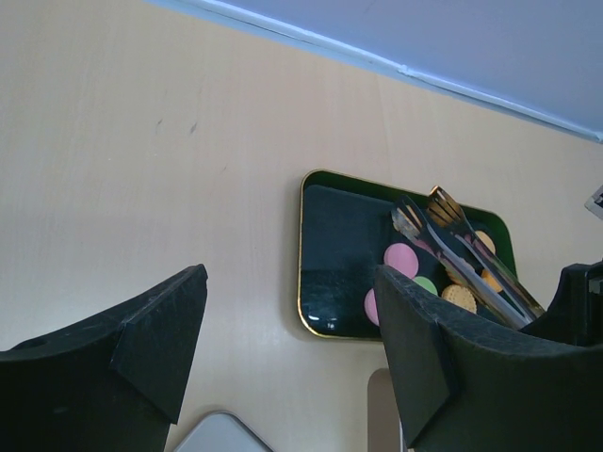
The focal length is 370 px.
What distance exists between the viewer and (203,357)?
0.318 meters

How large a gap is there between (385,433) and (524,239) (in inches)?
14.59

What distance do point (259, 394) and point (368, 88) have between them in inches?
16.23

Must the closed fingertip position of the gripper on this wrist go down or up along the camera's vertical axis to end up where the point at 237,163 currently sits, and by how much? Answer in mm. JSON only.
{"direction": "up", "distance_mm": 89}

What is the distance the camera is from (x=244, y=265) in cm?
35.9

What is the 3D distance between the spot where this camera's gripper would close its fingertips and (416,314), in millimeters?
65

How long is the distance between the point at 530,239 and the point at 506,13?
31.8 centimetres

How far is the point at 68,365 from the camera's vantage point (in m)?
0.063

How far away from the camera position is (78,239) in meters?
0.309

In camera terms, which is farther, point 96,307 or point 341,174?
point 341,174

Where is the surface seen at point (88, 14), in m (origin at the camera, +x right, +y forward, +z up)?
(-0.225, 0.380, 0.226)

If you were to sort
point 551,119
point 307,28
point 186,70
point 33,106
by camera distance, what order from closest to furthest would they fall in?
point 33,106 < point 186,70 < point 307,28 < point 551,119

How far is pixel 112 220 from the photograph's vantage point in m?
0.325

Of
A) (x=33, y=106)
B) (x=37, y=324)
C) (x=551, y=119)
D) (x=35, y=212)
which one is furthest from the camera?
(x=551, y=119)

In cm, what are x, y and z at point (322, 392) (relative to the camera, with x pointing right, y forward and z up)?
(1.8, 35.1, -15.4)

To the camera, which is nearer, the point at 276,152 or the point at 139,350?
the point at 139,350

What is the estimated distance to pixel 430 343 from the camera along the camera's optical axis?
0.086m

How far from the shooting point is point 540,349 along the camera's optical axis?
0.061 meters

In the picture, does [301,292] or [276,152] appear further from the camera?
[276,152]

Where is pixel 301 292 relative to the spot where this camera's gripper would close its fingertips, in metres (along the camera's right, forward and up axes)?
(0.003, 0.222, -0.045)

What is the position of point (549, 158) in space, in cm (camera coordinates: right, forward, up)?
(43.5, 64.6, 12.9)

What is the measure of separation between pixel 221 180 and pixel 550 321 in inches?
12.54

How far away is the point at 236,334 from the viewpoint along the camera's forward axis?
335mm

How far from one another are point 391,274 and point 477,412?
0.066 metres

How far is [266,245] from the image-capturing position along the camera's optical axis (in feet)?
1.231

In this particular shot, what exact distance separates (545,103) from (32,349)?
820 millimetres

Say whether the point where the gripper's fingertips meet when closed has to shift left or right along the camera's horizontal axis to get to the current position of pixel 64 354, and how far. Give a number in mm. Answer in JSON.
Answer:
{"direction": "left", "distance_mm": 36}
